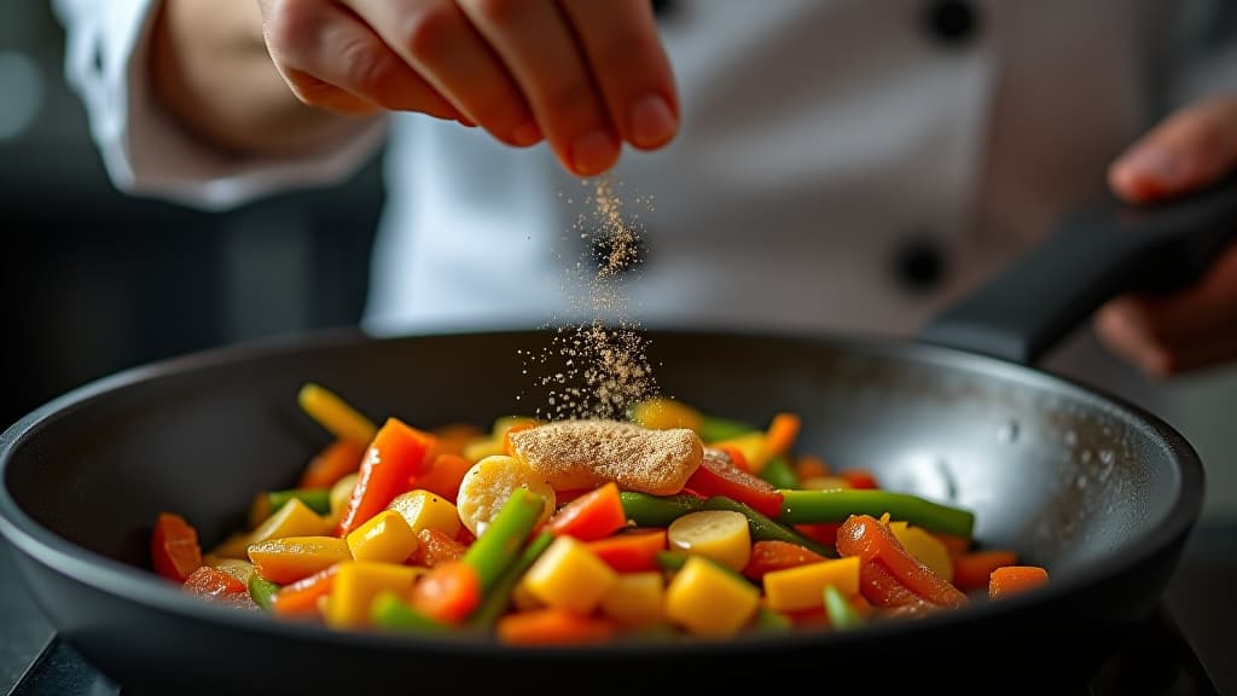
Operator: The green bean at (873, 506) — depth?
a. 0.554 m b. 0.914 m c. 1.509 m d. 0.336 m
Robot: a.
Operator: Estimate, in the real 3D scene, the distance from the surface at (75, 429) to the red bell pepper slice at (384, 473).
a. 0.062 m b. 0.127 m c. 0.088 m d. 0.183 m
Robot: c.
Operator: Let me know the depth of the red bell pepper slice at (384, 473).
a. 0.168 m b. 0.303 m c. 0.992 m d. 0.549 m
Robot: d.
